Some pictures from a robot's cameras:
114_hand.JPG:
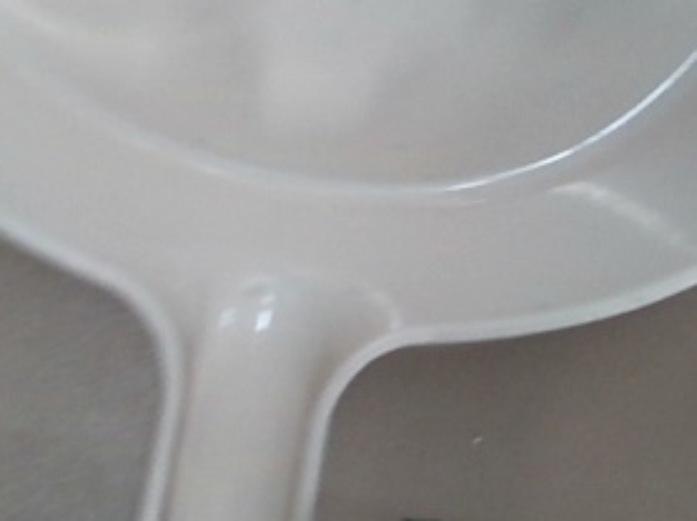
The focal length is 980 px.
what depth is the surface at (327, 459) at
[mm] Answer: 242 mm
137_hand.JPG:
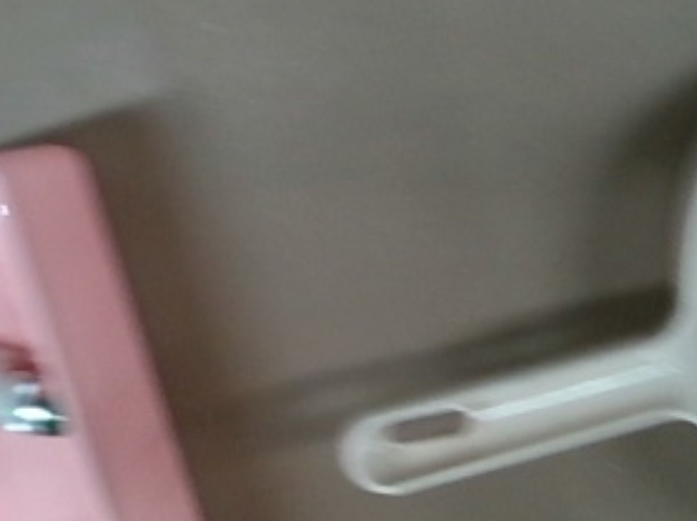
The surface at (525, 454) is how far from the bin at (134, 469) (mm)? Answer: 159 mm
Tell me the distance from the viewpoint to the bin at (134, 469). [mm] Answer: 402 mm
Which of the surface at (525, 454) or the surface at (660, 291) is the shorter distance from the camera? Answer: The surface at (525, 454)
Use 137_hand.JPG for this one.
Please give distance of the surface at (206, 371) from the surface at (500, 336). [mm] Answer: 133 mm
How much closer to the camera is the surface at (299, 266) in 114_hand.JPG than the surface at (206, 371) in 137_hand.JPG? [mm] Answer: 249 mm
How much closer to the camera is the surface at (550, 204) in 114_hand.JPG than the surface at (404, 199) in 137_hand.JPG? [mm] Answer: 197 mm
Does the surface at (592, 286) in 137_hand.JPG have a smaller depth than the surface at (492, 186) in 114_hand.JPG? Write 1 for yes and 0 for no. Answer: 0
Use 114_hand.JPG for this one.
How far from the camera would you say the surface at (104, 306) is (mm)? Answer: 228 mm
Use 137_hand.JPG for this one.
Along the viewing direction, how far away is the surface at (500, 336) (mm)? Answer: 431 mm
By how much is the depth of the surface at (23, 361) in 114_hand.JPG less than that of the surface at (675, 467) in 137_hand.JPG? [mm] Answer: 208 mm
